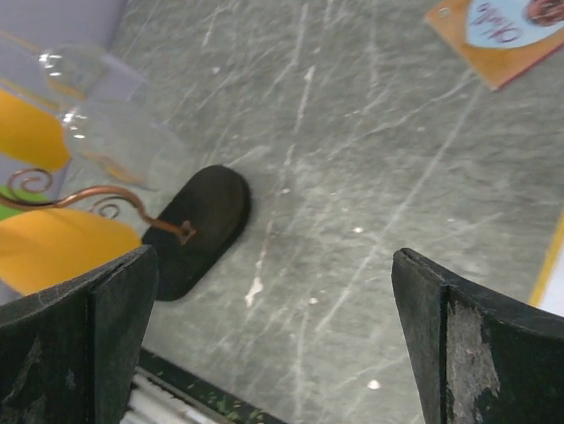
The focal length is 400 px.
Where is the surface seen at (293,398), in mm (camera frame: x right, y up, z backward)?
(12, -203, -433)

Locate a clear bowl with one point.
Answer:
(113, 119)

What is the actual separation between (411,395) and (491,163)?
9.33 inches

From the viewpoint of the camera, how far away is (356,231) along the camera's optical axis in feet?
1.447

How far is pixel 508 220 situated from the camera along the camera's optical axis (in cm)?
36.5

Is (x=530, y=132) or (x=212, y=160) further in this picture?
(x=212, y=160)

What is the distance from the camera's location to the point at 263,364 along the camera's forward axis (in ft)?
1.513

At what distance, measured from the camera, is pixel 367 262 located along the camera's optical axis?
1.396 feet

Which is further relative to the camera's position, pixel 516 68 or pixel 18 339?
pixel 516 68

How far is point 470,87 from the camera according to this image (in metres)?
0.413

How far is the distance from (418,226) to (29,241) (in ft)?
1.130

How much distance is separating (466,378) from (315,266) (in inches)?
14.60

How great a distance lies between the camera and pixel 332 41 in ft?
1.715

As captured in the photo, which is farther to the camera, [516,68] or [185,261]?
[185,261]

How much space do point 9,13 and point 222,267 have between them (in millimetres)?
606

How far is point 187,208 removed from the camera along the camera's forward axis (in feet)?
1.843

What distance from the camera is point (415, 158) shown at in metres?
0.426

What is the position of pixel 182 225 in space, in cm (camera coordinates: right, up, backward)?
(-13.9, -1.8, -55.5)
